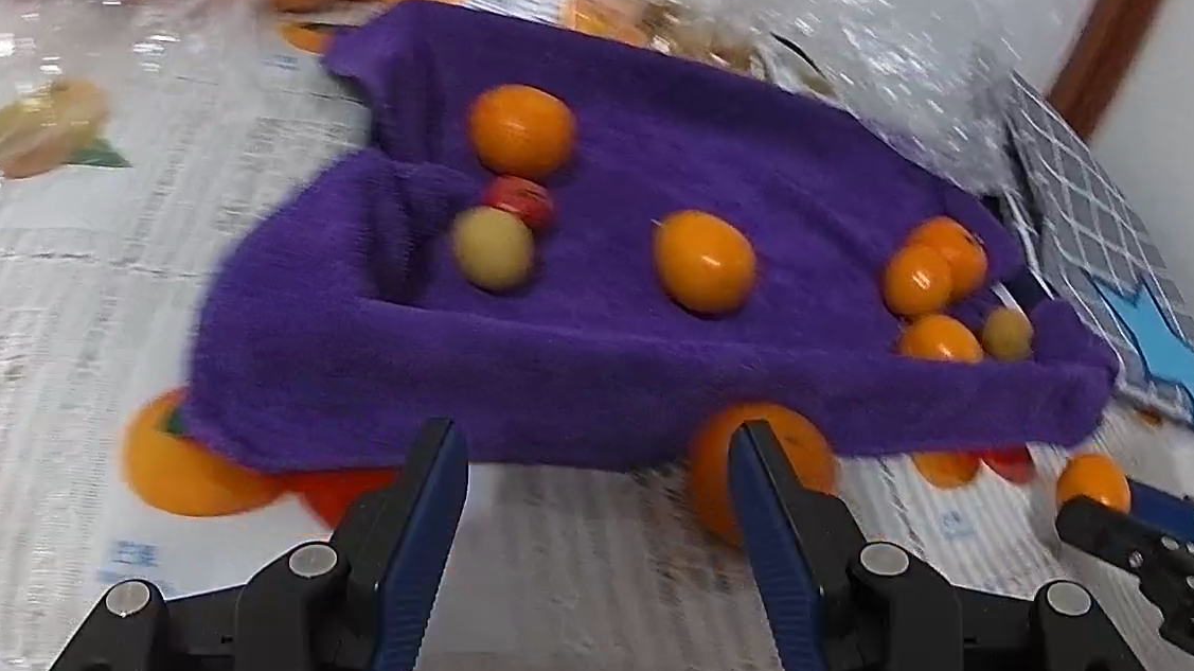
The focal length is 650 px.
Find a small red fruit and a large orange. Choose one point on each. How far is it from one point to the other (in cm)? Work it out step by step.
Small red fruit: pixel (529, 199), depth ≈ 21.5 cm
Large orange: pixel (516, 127), depth ≈ 23.8 cm
Gap across the image ≈ 3.0 cm
Depth gap = 23.8 - 21.5 = 2.3 cm
Total distance = √(gap across the image² + depth gap²) = √(3.0² + 2.3²) = 3.8 cm
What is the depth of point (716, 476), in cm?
15.5
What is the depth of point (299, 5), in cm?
32.0
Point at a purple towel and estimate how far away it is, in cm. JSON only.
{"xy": [340, 329], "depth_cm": 13.5}
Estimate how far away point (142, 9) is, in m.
0.21
